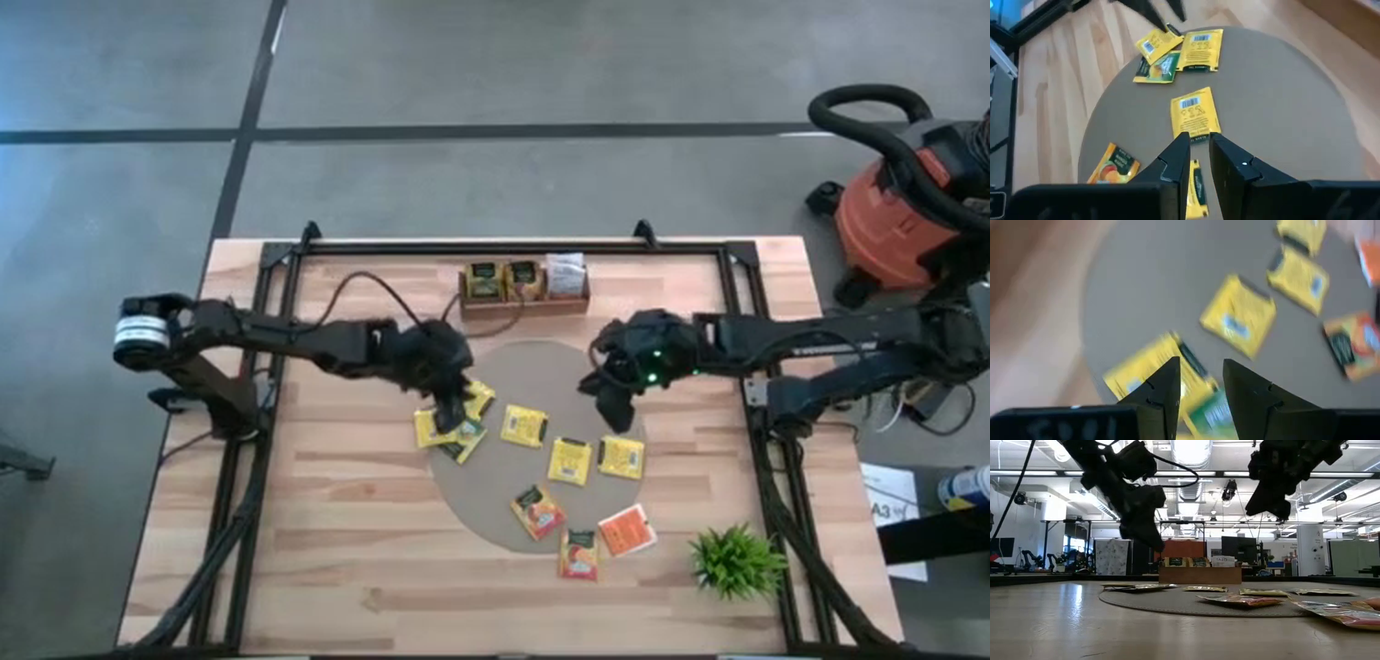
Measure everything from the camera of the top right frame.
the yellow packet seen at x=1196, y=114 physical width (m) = 0.066
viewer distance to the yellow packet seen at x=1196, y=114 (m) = 0.273
